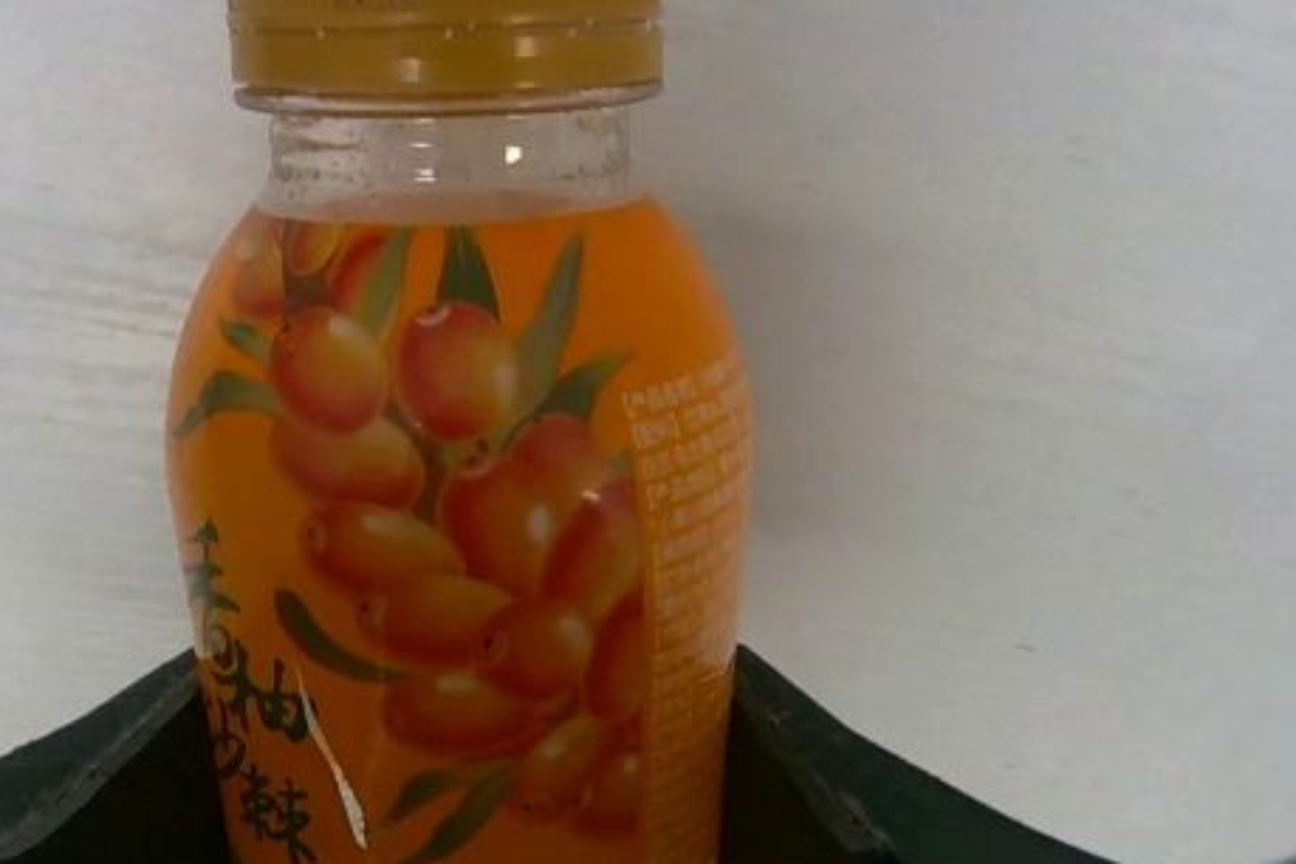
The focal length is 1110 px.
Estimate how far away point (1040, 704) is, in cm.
18.9
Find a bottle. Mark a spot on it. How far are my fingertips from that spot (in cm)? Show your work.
Where the fingertips would meet: pixel (480, 660), depth ≈ 14.9 cm
Bottle: pixel (461, 447), depth ≈ 9.4 cm
Forward = object depth - fingertip depth = 9.4 - 14.9 = -5.5 cm
Right of the fingertips ≈ 0.0 cm
Down from the fingertips ≈ -2.4 cm
Total distance = sqrt(forward^2 + right^2 + down^2) = sqrt((-5.5)^2 + 0.0^2 + (-2.4)^2) = 6.0 cm
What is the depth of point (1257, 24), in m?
0.136
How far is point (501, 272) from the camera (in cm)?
9.4
